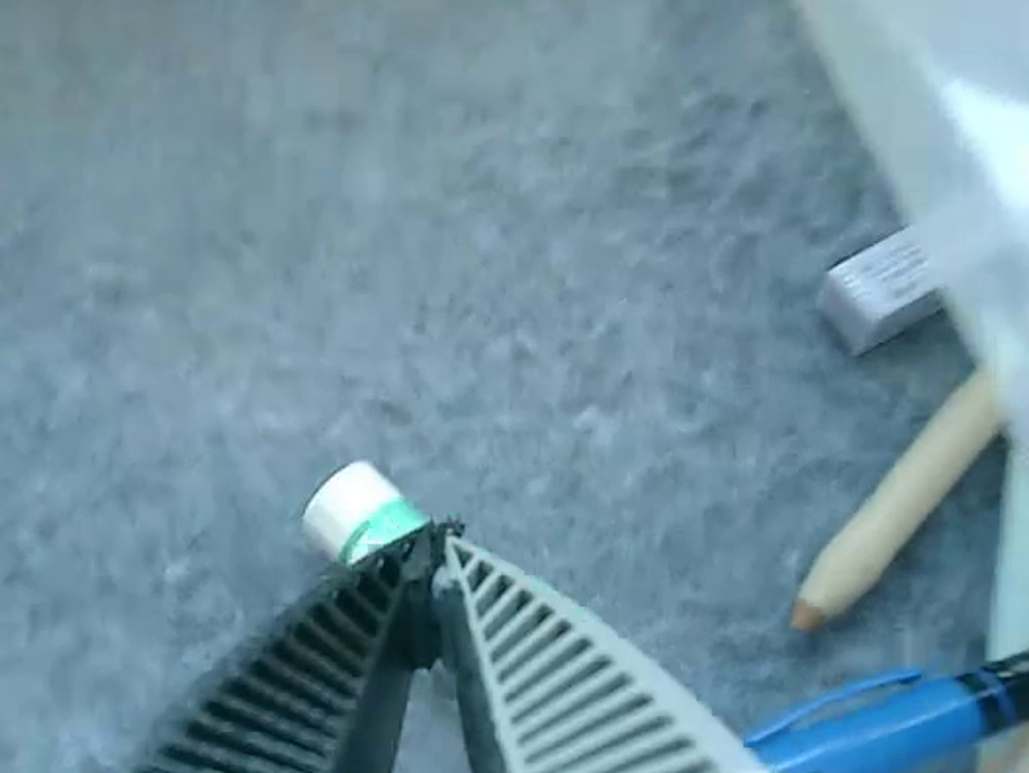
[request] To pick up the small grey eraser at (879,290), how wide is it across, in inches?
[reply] ~1.0 in.
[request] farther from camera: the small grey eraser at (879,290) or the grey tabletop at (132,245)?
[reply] The grey tabletop.
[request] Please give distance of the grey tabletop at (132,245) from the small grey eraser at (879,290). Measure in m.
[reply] ~0.184 m.
